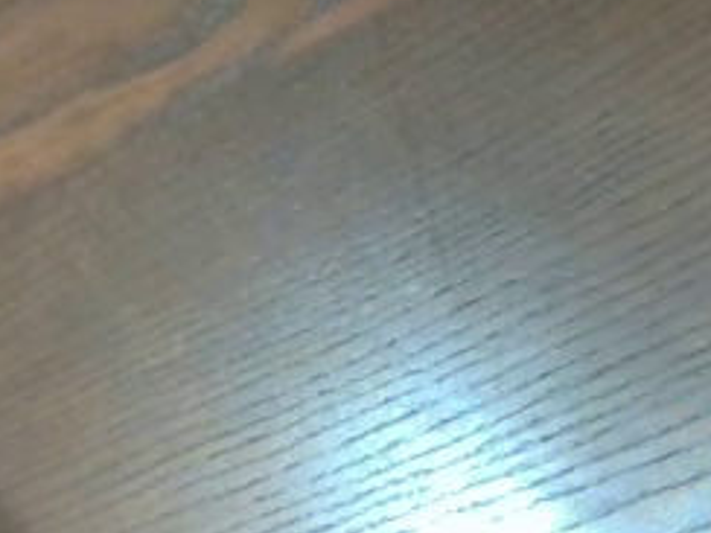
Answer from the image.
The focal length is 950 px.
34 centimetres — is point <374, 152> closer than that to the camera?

Yes.

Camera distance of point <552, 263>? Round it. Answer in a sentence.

Seen from the camera, point <552, 263> lies at a depth of 25 centimetres.

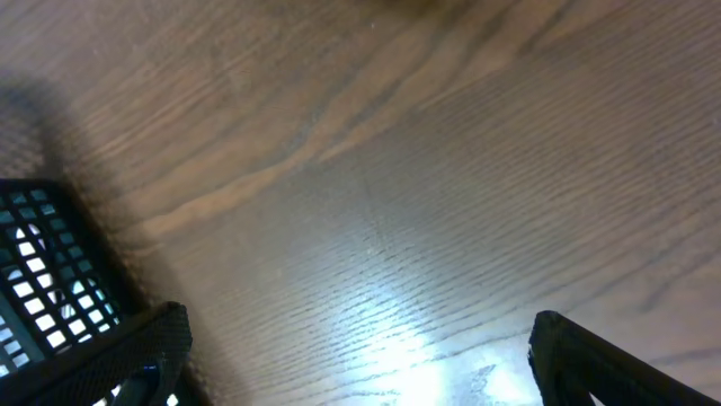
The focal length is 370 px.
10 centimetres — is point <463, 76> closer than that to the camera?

No.

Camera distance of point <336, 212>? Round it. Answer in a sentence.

Seen from the camera, point <336, 212> lies at a depth of 26 centimetres.

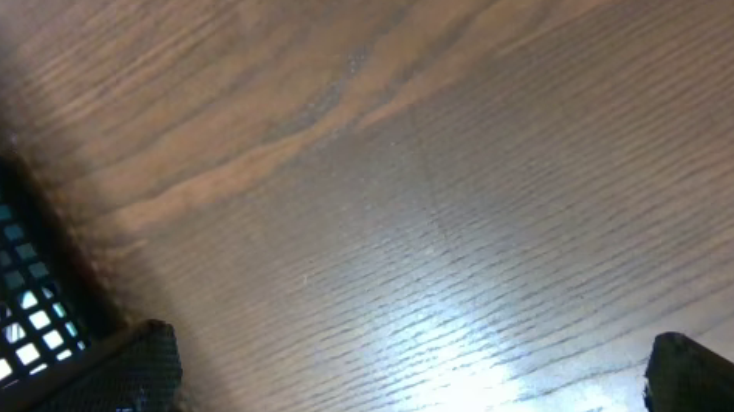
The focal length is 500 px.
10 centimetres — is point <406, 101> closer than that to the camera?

No.

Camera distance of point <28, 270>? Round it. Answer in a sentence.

Seen from the camera, point <28, 270> lies at a depth of 28 centimetres.

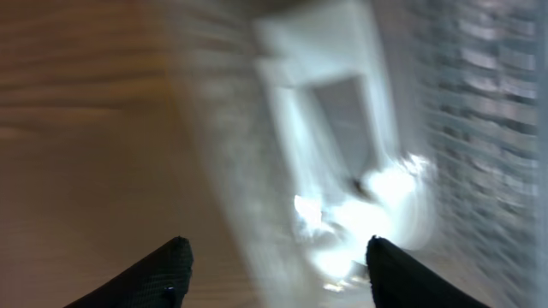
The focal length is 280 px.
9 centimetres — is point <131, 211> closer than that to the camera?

No.

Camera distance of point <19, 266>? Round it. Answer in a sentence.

Seen from the camera, point <19, 266> lies at a depth of 25 centimetres.

